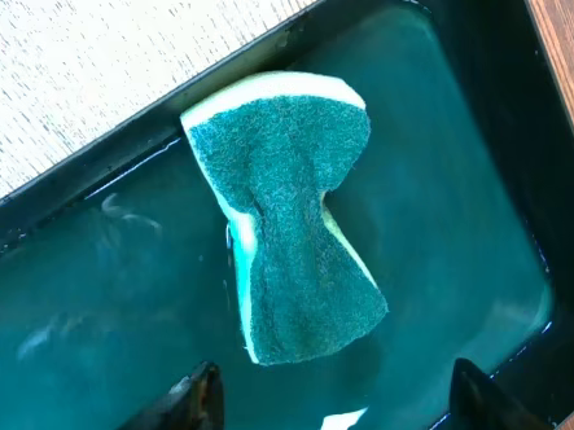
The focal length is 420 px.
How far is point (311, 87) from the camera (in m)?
0.118
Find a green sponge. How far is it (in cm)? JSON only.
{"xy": [277, 130], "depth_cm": 11.7}
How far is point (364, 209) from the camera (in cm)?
17.1
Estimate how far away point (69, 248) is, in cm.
13.8
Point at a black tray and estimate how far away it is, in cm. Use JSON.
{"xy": [565, 356], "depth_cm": 19.6}
